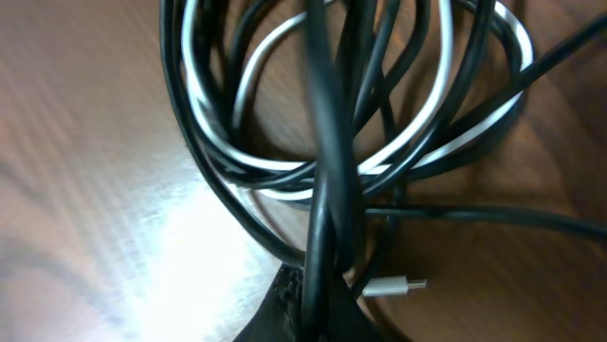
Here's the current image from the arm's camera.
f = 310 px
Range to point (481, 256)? Approximately 11.8 cm.
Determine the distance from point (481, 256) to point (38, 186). It's about 21.5 cm.
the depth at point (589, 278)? Its depth is about 11.0 cm.
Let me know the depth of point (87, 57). Around 15.6 cm.
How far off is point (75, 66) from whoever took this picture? 15.8 cm or so.
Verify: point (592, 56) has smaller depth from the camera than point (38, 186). yes
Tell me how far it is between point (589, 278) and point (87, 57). 23.9 cm
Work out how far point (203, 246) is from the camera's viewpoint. 14.1 cm, roughly.
